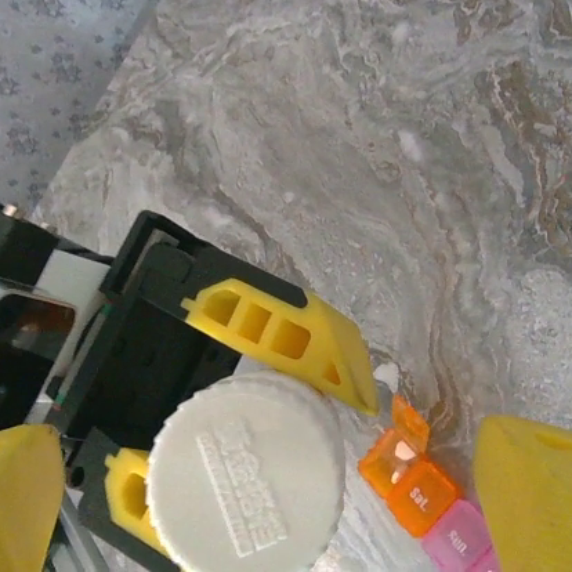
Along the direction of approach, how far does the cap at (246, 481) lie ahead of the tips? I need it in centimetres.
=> Something like 0.8 centimetres.
